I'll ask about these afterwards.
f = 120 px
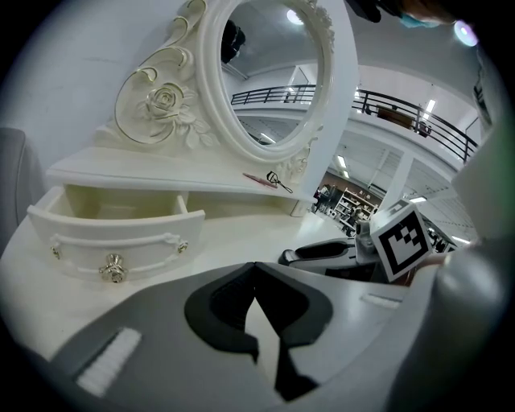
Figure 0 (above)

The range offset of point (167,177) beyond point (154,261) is 0.031 metres.
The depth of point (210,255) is 0.164 metres.
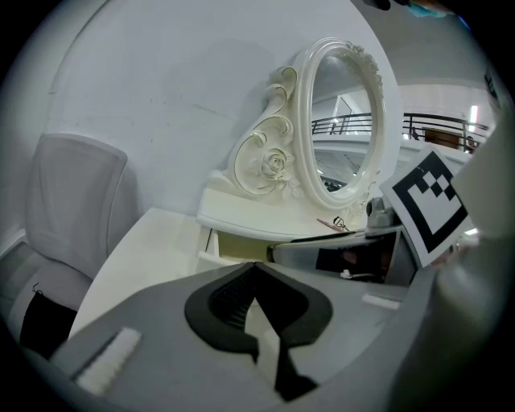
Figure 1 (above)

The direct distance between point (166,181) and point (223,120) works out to 0.189 metres.
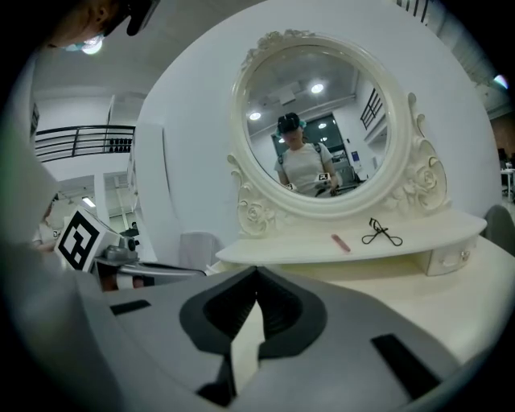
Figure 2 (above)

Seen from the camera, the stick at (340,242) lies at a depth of 0.242 metres.
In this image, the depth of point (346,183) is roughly 0.285 metres.
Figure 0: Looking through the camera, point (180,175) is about 0.142 metres away.
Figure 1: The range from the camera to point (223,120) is 0.233 metres.
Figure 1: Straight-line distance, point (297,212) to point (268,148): 0.201 metres.
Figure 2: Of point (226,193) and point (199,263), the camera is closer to point (226,193).
